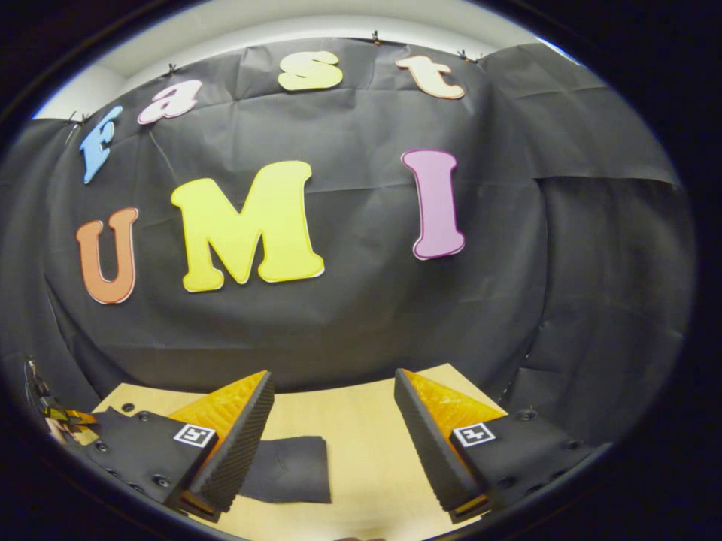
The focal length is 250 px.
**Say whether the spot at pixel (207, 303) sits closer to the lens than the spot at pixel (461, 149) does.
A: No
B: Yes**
B

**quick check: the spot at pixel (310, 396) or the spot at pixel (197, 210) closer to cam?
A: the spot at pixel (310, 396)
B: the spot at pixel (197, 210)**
B

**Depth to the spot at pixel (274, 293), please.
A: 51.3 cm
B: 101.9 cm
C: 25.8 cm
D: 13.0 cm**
A

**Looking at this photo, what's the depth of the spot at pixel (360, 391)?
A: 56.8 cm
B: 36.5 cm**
A

